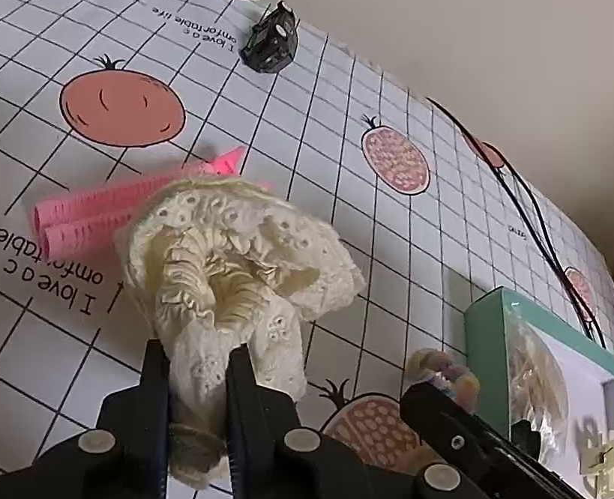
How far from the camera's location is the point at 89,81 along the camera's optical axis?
0.221m

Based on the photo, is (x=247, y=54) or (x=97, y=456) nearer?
(x=97, y=456)

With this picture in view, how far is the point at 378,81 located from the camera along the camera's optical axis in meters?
0.390

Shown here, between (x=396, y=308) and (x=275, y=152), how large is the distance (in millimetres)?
113

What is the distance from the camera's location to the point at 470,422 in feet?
0.529

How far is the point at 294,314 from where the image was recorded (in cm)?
13.4

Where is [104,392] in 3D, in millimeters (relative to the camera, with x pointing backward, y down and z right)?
(-152, 54, -72)

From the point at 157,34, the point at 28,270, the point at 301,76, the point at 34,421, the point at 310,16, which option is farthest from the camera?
the point at 310,16

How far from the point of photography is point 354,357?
223 mm

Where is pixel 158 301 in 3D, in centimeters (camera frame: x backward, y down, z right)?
(-11.2, 1.3, -3.7)

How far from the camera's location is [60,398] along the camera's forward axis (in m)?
0.141

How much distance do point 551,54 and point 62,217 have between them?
1.536 ft

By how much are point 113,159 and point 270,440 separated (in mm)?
171

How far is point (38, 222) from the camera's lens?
0.503 ft

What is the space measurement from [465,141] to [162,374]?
398 millimetres

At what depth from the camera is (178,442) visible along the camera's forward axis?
3.79 inches

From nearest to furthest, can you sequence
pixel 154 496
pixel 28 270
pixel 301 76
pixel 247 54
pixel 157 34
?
pixel 154 496, pixel 28 270, pixel 157 34, pixel 247 54, pixel 301 76

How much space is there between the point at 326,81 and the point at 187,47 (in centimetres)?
11.4

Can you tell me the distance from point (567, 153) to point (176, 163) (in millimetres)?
463

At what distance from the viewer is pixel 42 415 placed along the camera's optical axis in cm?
13.4

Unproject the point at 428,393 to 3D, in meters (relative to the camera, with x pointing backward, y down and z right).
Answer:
(-0.180, 0.058, 0.052)

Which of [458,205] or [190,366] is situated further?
[458,205]

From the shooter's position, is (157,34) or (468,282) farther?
(468,282)
